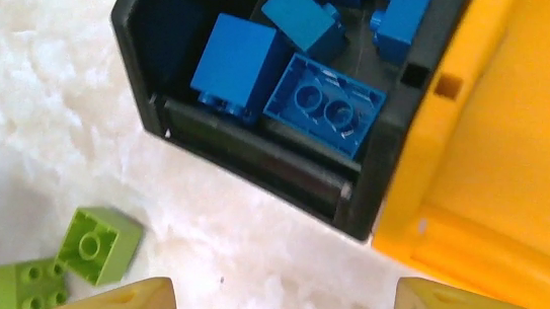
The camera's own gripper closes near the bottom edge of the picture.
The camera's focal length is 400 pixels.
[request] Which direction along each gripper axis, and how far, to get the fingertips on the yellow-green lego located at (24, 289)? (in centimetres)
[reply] 13.8 centimetres left, 8.8 centimetres down and 8.9 centimetres forward.
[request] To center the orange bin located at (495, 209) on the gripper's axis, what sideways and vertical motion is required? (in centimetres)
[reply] 9.1 centimetres right and 2.6 centimetres down.
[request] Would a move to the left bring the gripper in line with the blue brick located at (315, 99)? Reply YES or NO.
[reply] NO.
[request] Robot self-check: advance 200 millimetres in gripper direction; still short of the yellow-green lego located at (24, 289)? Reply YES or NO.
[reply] NO.
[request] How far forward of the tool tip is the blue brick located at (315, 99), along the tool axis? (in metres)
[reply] 0.109 metres.
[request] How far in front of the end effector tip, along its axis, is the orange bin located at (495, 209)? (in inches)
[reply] 2.9 inches.
